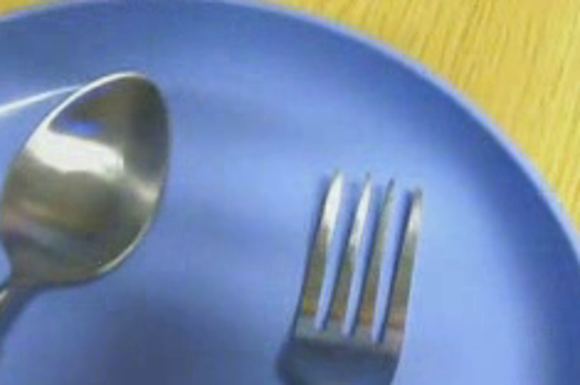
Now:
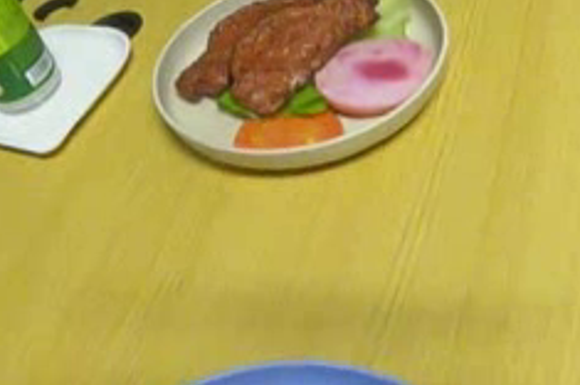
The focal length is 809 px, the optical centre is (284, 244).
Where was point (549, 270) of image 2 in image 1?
out of view
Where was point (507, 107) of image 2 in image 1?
out of view
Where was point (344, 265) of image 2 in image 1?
out of view
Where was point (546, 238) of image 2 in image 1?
out of view
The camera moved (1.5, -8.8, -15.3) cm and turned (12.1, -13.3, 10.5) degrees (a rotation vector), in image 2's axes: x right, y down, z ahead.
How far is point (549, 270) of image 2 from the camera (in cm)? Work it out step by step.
Same point in image 1: out of view, so can't triangulate
Depth by eye ≈ 39.0 cm
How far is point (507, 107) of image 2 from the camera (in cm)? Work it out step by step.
Same point in image 1: out of view, so can't triangulate
Depth by eye ≈ 47.4 cm
